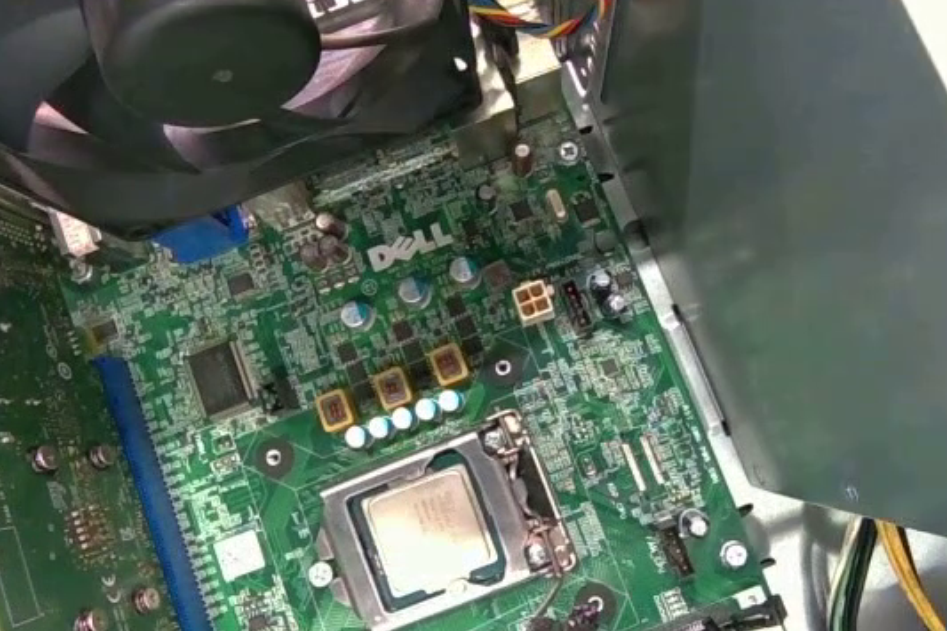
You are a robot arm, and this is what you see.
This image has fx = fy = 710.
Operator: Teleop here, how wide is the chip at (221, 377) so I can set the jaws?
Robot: 16 mm
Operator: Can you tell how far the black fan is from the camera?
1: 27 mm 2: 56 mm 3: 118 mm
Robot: 3: 118 mm
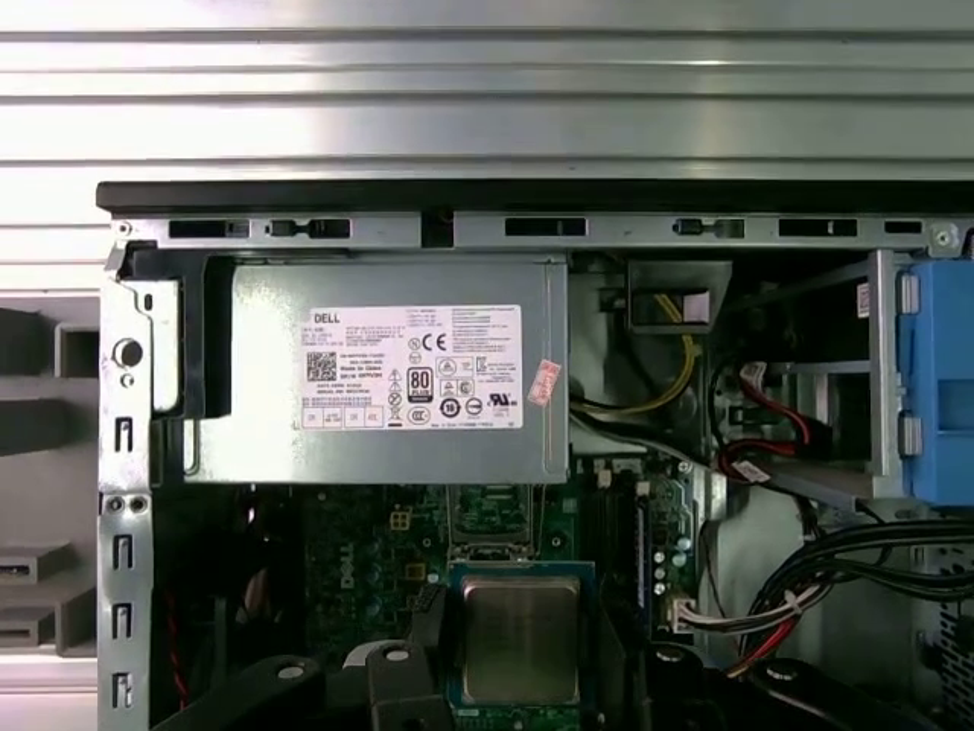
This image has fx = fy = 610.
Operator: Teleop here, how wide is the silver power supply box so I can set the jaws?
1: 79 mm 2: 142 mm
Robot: 1: 79 mm
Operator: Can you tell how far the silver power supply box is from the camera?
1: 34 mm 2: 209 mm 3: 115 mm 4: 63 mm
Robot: 2: 209 mm
